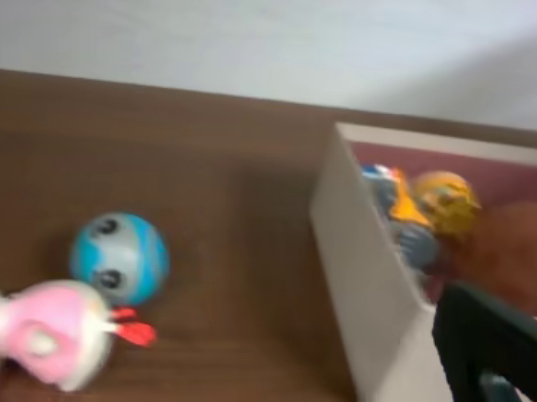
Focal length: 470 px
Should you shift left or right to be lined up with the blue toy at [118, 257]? left
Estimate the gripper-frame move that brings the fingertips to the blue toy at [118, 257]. 2.3 inches to the left, 4.3 inches down, 5.8 inches forward
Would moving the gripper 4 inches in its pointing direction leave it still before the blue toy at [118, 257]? yes
